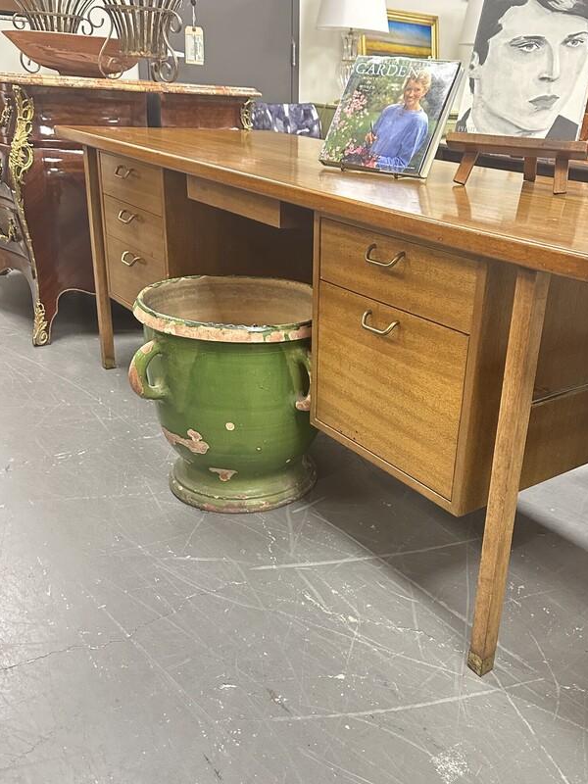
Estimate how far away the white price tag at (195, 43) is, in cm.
423.0
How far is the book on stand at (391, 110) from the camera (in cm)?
153.9
